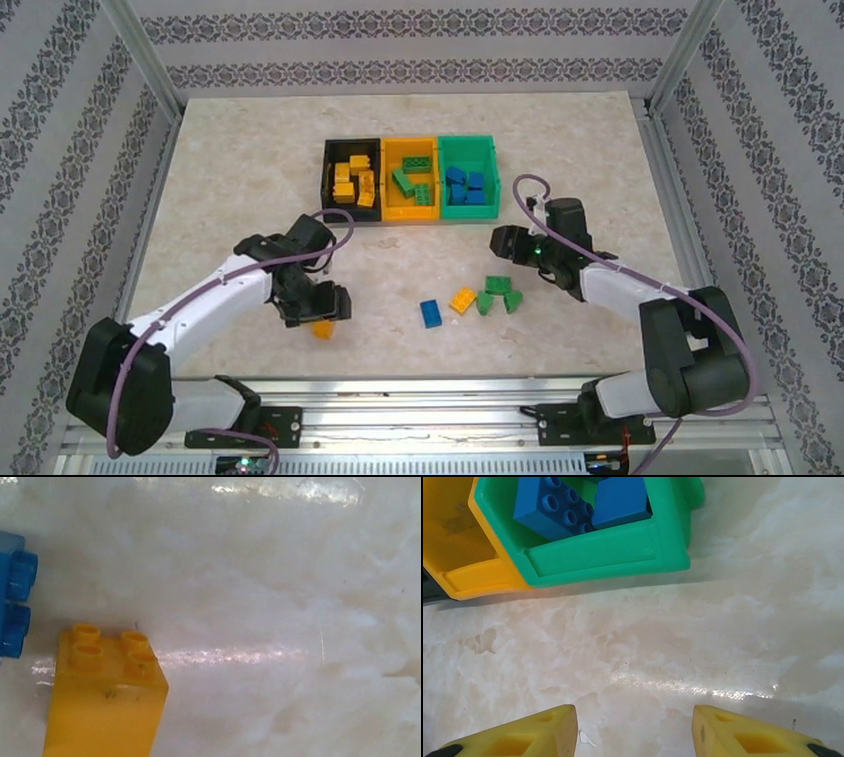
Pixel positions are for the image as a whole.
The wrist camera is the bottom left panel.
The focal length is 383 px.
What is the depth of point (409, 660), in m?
0.167
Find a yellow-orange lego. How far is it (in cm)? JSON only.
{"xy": [104, 717], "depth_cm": 10.5}
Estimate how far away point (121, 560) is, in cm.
12.1
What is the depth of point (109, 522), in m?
0.116
